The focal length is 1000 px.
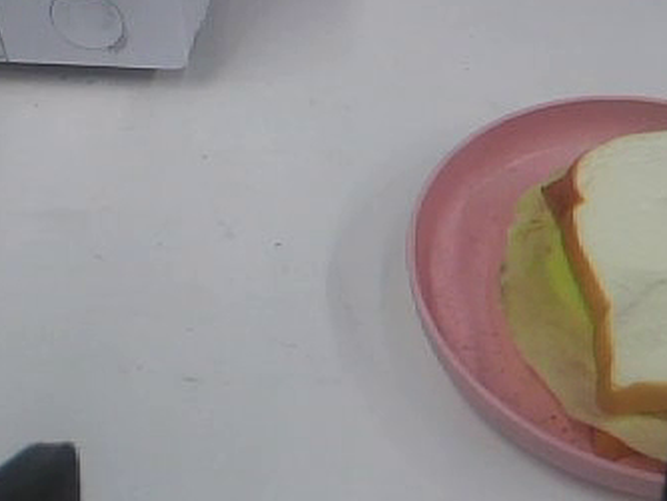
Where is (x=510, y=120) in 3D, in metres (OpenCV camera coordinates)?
(0.085, -0.062, 0.475)

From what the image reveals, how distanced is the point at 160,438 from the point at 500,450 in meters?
0.134

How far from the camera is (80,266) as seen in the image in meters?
0.455

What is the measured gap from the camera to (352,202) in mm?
479

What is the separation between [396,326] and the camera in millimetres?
432

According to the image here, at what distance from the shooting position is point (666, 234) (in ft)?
1.304

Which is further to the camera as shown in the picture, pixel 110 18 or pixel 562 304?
pixel 110 18

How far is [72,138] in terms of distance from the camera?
0.509m

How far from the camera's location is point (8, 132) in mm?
512

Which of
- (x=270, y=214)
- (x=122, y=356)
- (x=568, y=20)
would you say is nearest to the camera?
(x=122, y=356)

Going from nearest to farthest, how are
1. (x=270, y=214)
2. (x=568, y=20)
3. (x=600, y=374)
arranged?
(x=600, y=374) → (x=270, y=214) → (x=568, y=20)

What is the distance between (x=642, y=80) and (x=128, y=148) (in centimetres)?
27.5

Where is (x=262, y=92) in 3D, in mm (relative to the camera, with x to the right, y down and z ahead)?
(-37, -84, 530)

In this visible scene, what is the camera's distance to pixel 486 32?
563 mm

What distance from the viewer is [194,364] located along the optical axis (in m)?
0.420

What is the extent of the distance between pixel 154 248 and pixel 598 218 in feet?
0.653

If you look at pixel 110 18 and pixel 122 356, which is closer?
pixel 122 356

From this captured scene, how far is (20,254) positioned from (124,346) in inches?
2.93

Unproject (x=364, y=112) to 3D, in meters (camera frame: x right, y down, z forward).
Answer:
(0.016, -0.072, 0.521)

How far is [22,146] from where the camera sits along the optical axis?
1.659 feet

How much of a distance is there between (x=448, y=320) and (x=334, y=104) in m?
0.154

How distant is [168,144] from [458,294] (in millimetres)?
171

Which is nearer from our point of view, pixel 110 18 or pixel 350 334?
pixel 350 334
